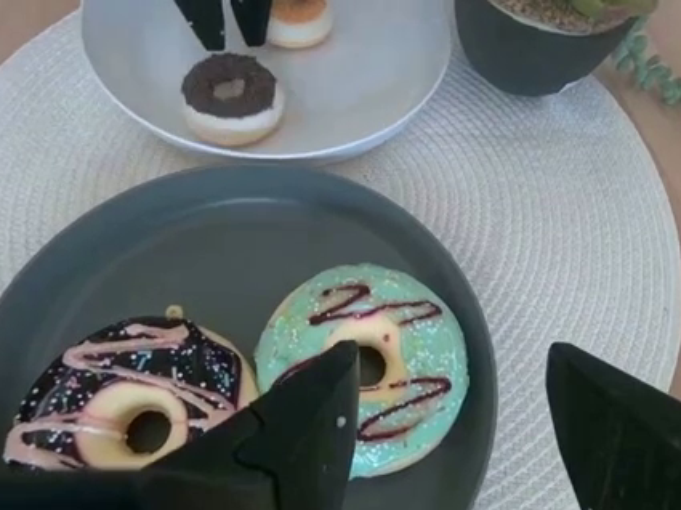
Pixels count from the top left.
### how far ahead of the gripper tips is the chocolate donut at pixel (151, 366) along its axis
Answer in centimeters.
6.3 centimeters from the fingertips.

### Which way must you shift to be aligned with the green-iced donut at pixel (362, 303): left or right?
Left, that's it.

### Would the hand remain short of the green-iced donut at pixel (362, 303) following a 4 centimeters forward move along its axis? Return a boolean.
true

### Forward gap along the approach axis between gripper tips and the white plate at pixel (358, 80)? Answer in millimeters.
That'd be 220 millimeters.

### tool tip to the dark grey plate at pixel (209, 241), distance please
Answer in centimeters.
The fingertips are 16.7 centimeters from the dark grey plate at pixel (209, 241).

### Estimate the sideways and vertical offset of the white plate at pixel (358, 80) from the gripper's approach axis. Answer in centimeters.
To line the gripper up with the white plate at pixel (358, 80) in its own frame, it should move 3.9 centimeters to the left and 6.2 centimeters up.

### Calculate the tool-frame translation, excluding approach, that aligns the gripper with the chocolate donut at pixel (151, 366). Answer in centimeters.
In the end effector's frame, pointing the fingers straight at the chocolate donut at pixel (151, 366) calls for a shift of 10.0 centimeters to the left and 3.3 centimeters down.

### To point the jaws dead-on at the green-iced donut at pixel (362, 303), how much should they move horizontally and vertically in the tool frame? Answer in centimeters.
To line the gripper up with the green-iced donut at pixel (362, 303) in its own frame, it should move 2.8 centimeters to the left and 2.2 centimeters down.

